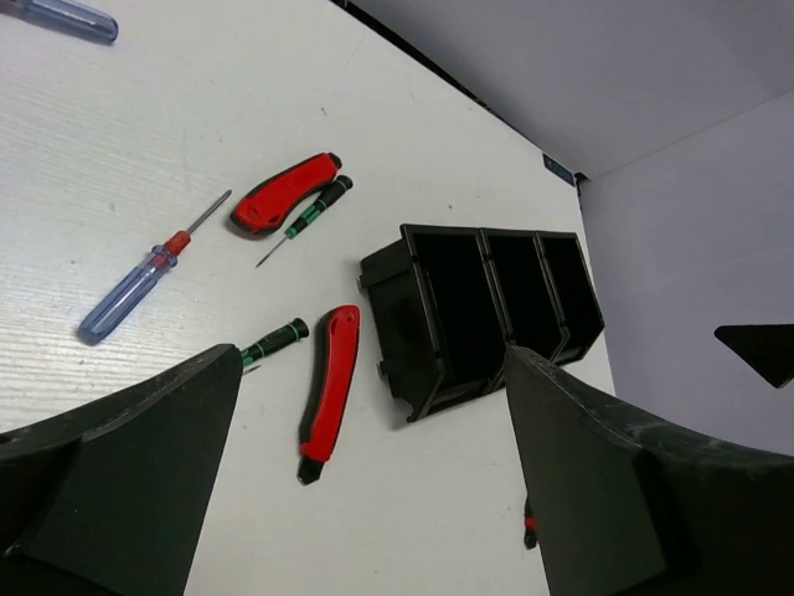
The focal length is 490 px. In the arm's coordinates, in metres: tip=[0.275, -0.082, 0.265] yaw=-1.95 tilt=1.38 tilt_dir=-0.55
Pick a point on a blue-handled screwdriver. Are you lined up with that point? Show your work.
Blue-handled screwdriver: at (103, 319)
Going straight down, the gripper lands at: (123, 443)
Error right in the image: about -0.033 m
Error up in the image: about 0.074 m
Image right, in the arm's axes = (cos(yaw), sin(yaw)) = (cos(-1.95), sin(-1.95)) = (-0.370, -0.929)
Image up, in the arm's axes = (-sin(yaw), cos(yaw)) = (0.929, -0.370)
Move = error right * image right + error up * image up = -0.033 * (-0.370, -0.929) + 0.074 * (0.929, -0.370) = (0.081, 0.003) m
Goal = tip + move = (0.275, -0.082) + (0.081, 0.003) = (0.356, -0.079) m
Distance to move = sqrt(0.081^2 + 0.003^2) = 0.081 m
Lined up (within 0.02 m)? 0.081 >= 0.02, so no
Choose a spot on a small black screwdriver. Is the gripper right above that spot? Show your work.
Small black screwdriver: at (331, 193)
Going straight down, the gripper lands at: (123, 443)
Error right in the image: about 0.133 m
Error up in the image: about 0.255 m
Image right, in the arm's axes = (cos(yaw), sin(yaw)) = (cos(-1.95), sin(-1.95)) = (-0.370, -0.929)
Image up, in the arm's axes = (-sin(yaw), cos(yaw)) = (0.929, -0.370)
Move = error right * image right + error up * image up = 0.133 * (-0.370, -0.929) + 0.255 * (0.929, -0.370) = (0.188, -0.218) m
Goal = tip + move = (0.275, -0.082) + (0.188, -0.218) = (0.463, -0.300) m
Distance to move = sqrt(0.188^2 + (-0.218)^2) = 0.288 m
Lined up (within 0.02 m)? 0.288 >= 0.02, so no
